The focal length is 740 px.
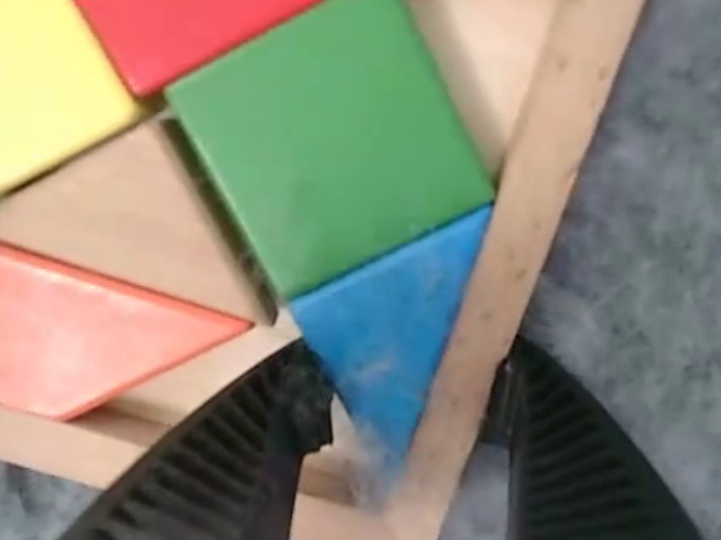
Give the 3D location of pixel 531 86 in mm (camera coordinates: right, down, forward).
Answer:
(26, -28, 112)

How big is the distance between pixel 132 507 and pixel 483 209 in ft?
0.208

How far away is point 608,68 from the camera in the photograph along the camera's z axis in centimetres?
10.7

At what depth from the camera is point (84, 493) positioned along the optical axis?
0.457ft

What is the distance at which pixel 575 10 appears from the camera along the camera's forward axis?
0.105m

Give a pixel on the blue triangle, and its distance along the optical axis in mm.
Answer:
(391,325), 118 mm

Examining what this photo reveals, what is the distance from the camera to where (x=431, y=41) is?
4.46 inches

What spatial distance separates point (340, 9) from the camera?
10.7 centimetres

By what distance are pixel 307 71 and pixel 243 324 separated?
42 millimetres

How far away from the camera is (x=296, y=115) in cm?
11.2

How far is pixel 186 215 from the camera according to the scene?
118 mm

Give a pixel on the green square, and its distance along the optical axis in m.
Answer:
[326, 128], 0.112 m

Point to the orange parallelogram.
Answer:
[23,325]

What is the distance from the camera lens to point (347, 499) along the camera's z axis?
0.437 ft

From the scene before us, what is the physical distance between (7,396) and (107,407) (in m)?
0.016

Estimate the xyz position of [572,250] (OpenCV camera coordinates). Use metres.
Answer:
(0.034, -0.003, 0.120)
